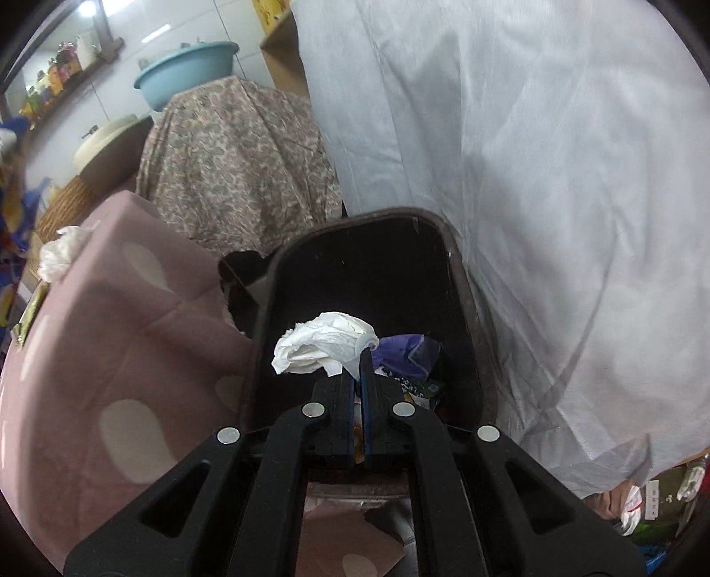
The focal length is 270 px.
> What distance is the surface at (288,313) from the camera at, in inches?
Maybe 12.4 inches.
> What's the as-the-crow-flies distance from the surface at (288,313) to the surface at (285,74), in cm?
Around 104.8 centimetres, point to point.
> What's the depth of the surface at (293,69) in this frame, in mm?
It's 826 millimetres away.
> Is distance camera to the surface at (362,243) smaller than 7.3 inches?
No.
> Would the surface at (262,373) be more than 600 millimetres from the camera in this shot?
No.
